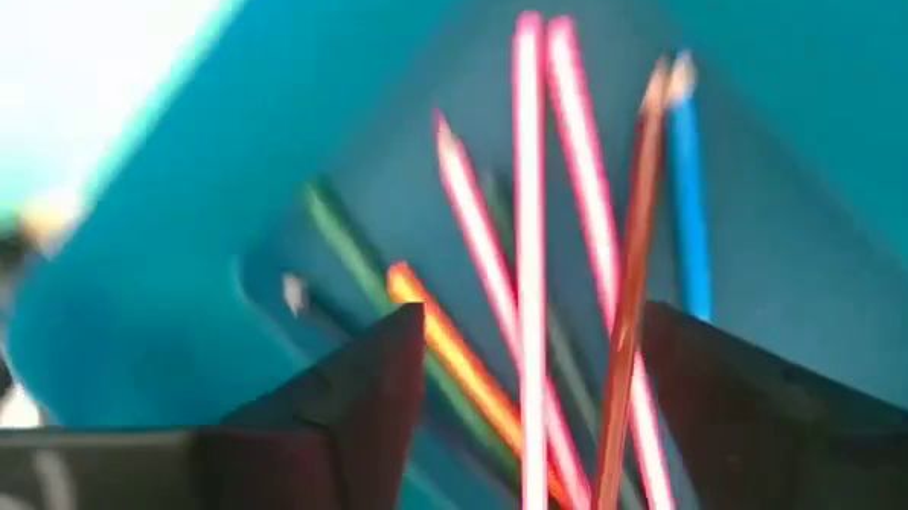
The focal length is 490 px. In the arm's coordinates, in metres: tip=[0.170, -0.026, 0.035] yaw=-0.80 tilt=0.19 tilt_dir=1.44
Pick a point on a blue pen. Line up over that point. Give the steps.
Blue pen: pixel (681, 143)
Going straight down, the gripper lands at: (541, 273)
Offset right in the image ≈ 0.039 m
Offset up in the image ≈ 0.039 m
Image right, in the arm's axes = (cos(yaw), sin(yaw)) = (cos(-0.80), sin(-0.80)) = (0.697, -0.717)
Image up, in the arm's axes = (-sin(yaw), cos(yaw)) = (0.717, 0.697)
Move = offset right * image right + offset up * image up = 0.039 * (0.697, -0.717) + 0.039 * (0.717, 0.697) = (0.055, -0.001) m
Target = tip + move = (0.170, -0.026) + (0.055, -0.001) = (0.225, -0.027) m
Length of the move = sqrt(0.055^2 + (-0.001)^2) = 0.055 m
Lined up before moving (within 0.02 m)? 0.055 >= 0.02, so no
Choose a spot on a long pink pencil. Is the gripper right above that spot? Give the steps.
Long pink pencil: pixel (567, 75)
Going straight down, the gripper lands at: (541, 273)
Offset right in the image ≈ 0.006 m
Offset up in the image ≈ 0.059 m
Image right, in the arm's axes = (cos(yaw), sin(yaw)) = (cos(-0.80), sin(-0.80)) = (0.697, -0.717)
Image up, in the arm's axes = (-sin(yaw), cos(yaw)) = (0.717, 0.697)
Move = offset right * image right + offset up * image up = 0.006 * (0.697, -0.717) + 0.059 * (0.717, 0.697) = (0.046, 0.037) m
Target = tip + move = (0.170, -0.026) + (0.046, 0.037) = (0.216, 0.011) m
Length of the move = sqrt(0.046^2 + 0.037^2) = 0.059 m
Lined up (within 0.02 m)? 0.059 >= 0.02, so no
